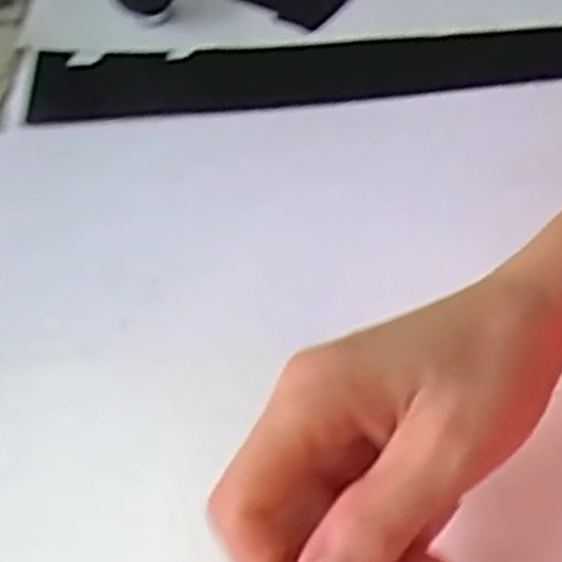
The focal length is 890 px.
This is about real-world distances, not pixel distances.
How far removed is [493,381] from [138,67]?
32.3 centimetres

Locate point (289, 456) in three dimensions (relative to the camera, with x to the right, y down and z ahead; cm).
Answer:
(0.2, 4.8, 24.7)

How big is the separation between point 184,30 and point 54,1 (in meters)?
0.080

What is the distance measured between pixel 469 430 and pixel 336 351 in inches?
1.74

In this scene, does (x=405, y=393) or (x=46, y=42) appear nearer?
(x=405, y=393)

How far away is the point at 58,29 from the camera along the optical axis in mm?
504

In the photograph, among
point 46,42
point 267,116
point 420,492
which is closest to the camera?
point 420,492

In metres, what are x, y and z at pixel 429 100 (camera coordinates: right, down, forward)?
(0.077, -0.093, 0.457)

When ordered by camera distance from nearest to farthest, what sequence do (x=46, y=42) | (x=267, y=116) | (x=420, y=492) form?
(x=420, y=492) < (x=267, y=116) < (x=46, y=42)

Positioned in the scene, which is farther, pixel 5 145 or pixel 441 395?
pixel 5 145

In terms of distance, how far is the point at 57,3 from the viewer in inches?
20.41

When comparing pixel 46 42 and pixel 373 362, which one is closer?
pixel 373 362

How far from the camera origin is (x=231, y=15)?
505mm

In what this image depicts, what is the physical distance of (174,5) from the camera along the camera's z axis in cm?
51.5

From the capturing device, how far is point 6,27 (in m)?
0.549

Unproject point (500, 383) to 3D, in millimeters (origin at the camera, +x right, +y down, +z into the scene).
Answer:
(63, 29, 253)

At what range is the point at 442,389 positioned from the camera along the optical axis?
250 millimetres

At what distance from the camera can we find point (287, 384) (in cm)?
25.7

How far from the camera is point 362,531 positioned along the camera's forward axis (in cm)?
24.2

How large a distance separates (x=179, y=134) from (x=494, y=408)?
0.264m

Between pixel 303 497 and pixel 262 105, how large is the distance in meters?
0.257

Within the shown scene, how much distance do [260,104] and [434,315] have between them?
21.9cm

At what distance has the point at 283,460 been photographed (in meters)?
0.247
